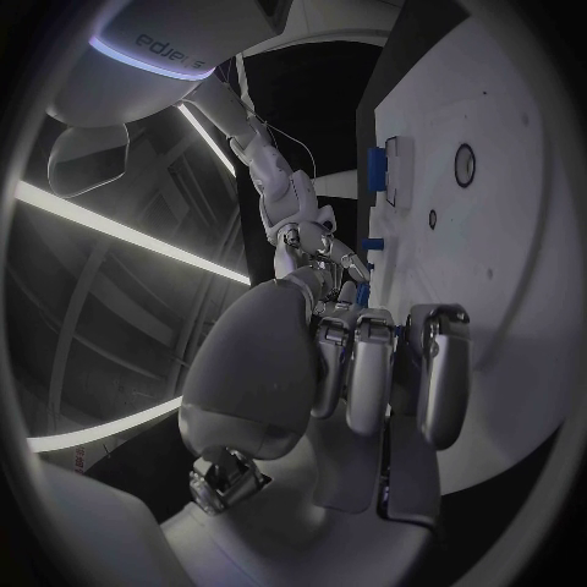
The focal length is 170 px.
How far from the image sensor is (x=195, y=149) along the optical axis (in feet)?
6.90

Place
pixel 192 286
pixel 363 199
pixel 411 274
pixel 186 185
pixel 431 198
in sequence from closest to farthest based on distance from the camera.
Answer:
pixel 431 198, pixel 411 274, pixel 363 199, pixel 186 185, pixel 192 286

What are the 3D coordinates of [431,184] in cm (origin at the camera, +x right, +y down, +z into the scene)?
(10.2, -6.7, 8.9)

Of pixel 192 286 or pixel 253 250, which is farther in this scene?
pixel 192 286

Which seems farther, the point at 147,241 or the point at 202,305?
the point at 202,305

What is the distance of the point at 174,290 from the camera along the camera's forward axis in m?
2.38

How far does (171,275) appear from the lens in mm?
2281

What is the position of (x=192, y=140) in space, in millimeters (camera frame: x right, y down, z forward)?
(-1657, -2008, 1949)

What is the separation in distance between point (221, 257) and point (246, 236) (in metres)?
2.15

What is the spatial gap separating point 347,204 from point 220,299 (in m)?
3.30

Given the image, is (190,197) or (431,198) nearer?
(431,198)

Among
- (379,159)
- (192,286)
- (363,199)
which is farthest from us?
(192,286)

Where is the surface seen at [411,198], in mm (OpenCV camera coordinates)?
(118, -78, 133)

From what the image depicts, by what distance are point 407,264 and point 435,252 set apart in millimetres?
60

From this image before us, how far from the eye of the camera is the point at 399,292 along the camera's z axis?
0.565 feet

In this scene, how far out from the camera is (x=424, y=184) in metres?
0.10

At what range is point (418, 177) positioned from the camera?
110 mm

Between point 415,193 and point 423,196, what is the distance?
0.02 meters

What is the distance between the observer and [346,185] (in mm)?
920

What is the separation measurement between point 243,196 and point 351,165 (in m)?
1.05

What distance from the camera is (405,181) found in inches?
5.09

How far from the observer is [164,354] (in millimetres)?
2098

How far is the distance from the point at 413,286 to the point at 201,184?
343.0 cm
